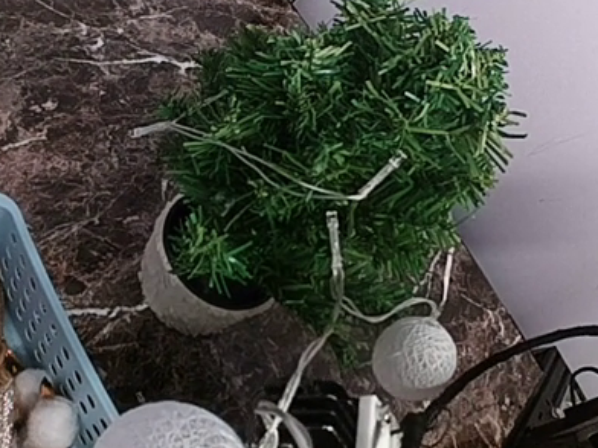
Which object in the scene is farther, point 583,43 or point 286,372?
point 583,43

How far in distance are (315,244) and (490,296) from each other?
19.88 inches

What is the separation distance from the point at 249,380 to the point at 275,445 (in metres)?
0.28

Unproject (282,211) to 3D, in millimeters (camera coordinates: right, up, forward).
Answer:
(-7, 6, 228)

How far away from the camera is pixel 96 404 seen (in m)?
0.25

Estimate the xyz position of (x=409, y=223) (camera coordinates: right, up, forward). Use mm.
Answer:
(55, 1, 257)

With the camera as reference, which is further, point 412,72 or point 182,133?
point 182,133

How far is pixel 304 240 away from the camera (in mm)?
257

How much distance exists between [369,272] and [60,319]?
169mm

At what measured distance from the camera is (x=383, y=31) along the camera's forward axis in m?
0.23

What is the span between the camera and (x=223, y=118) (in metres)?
0.23

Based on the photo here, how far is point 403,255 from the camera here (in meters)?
0.27

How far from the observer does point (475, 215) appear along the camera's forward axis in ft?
2.50

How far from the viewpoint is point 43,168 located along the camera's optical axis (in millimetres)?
388

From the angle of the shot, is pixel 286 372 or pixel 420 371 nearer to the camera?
pixel 420 371

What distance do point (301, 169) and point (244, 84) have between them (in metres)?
0.05

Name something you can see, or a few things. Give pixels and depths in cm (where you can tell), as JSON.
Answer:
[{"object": "thin pale wire garland", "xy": [331, 249]}, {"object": "smaller white ball", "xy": [414, 358], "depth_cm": 28.1}]

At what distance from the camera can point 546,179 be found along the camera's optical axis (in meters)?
0.68
